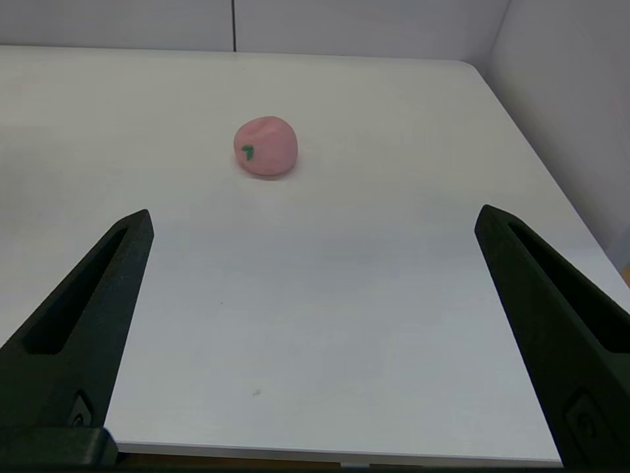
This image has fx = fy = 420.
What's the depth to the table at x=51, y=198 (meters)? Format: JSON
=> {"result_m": 0.376}
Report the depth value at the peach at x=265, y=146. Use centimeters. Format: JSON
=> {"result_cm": 40.6}
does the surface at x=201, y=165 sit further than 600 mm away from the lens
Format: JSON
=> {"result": false}
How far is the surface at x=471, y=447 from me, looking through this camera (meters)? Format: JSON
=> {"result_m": 0.245}
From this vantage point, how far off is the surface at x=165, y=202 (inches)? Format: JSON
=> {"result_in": 15.1}
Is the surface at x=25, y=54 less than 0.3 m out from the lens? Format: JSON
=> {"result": false}
